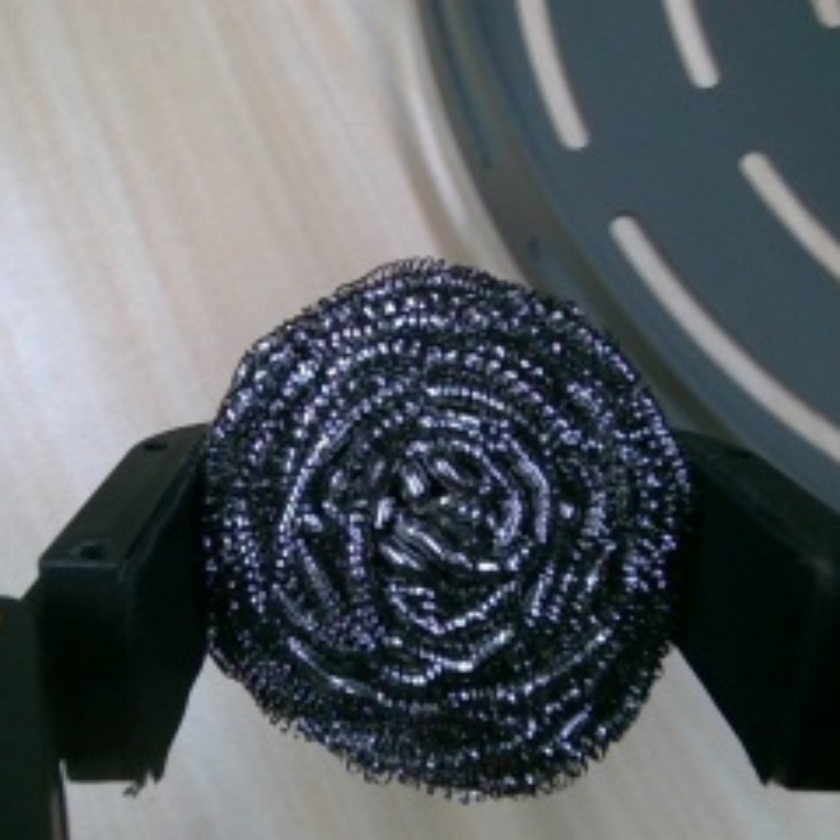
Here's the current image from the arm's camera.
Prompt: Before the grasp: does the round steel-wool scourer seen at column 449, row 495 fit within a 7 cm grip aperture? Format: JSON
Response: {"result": true}

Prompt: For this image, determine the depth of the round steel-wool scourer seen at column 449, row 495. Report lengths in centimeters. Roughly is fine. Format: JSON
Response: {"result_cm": 8}

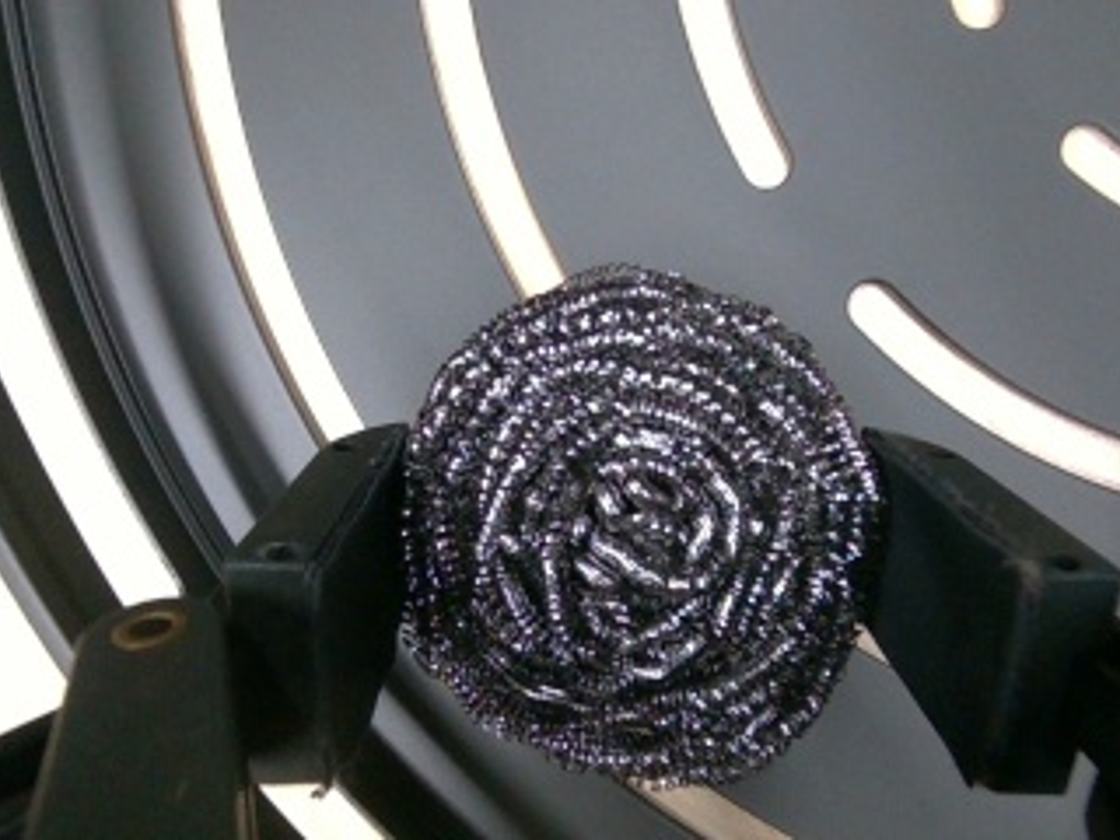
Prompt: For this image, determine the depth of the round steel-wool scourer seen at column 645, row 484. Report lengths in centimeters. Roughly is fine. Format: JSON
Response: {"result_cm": 7}

